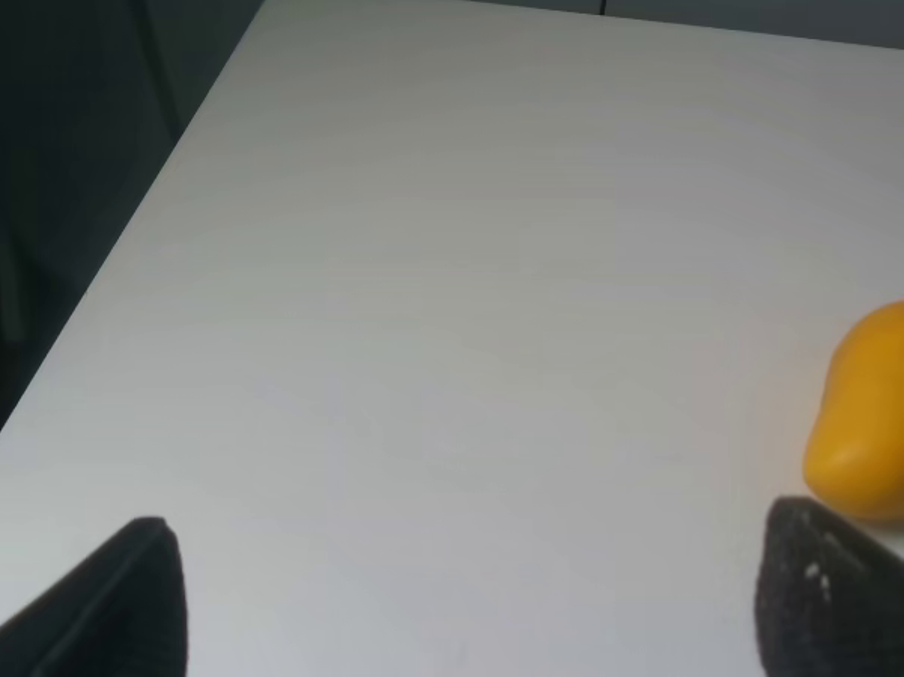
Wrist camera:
1. Which way is the mango @ [859, 423] from the fingertips, left or right, and how far?
A) 15.5cm left B) 15.5cm right
B
2. What's the approach distance from the fingertips to the mango @ [859, 423]?
A) 11.3cm B) 6.6cm C) 19.3cm
C
